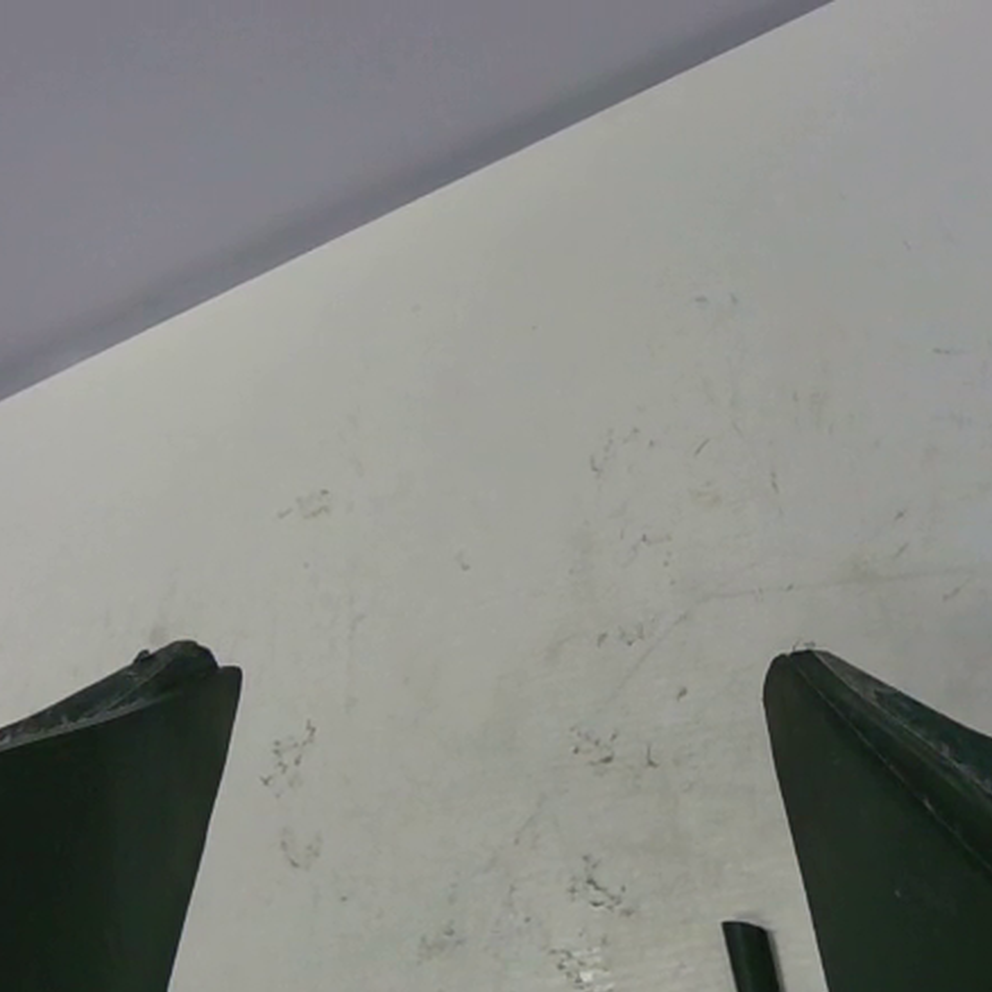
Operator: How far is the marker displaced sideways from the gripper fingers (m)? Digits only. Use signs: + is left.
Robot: -0.084
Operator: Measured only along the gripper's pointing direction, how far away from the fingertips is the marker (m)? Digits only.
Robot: 0.023
